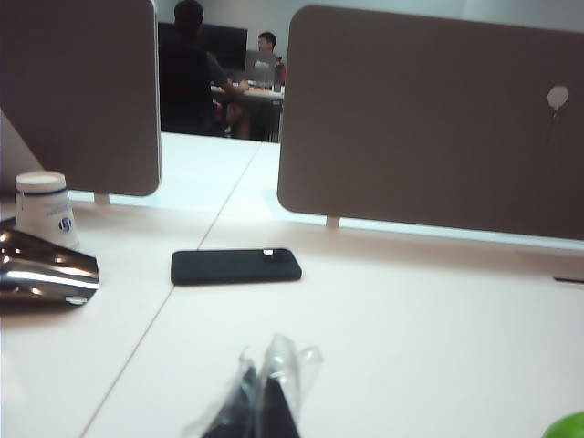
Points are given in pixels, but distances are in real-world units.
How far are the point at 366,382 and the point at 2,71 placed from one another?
0.66 meters

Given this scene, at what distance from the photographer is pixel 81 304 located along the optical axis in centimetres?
43.9

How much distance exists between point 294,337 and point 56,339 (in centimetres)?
22.2

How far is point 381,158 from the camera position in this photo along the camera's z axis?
66.1 centimetres

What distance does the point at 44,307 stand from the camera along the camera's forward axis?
0.43 m

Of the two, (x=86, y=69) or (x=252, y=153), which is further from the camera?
(x=252, y=153)

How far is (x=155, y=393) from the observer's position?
33.4 centimetres

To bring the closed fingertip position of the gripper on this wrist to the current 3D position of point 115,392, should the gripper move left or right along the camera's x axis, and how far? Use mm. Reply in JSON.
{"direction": "left", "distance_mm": 137}

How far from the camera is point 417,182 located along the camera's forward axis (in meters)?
0.67

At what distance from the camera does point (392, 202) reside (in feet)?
2.26

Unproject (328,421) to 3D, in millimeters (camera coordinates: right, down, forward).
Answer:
(22, 157, 325)

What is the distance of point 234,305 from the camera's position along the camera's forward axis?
0.46 metres

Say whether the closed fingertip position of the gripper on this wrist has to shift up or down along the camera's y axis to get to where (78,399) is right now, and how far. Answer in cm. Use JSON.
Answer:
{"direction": "down", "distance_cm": 10.1}

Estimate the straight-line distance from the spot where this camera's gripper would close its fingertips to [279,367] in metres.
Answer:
0.30

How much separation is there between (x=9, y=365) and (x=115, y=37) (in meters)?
0.45

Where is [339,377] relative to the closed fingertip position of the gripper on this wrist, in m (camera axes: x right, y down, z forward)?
(0.045, 0.103, 0.276)

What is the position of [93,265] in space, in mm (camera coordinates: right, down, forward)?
(-238, 53, 481)

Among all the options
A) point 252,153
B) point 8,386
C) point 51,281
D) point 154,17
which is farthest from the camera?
point 252,153

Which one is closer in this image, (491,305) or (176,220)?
(491,305)

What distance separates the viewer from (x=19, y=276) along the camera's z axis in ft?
1.38

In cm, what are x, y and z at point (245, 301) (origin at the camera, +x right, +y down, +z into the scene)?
(-6.2, 9.3, 47.2)

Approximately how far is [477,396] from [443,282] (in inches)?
8.33

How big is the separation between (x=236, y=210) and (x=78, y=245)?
0.27 metres

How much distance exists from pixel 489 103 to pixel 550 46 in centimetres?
10.9

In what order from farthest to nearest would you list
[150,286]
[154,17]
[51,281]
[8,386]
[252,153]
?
[252,153] → [154,17] → [150,286] → [51,281] → [8,386]

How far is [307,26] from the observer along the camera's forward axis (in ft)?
1.94

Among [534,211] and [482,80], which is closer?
[482,80]
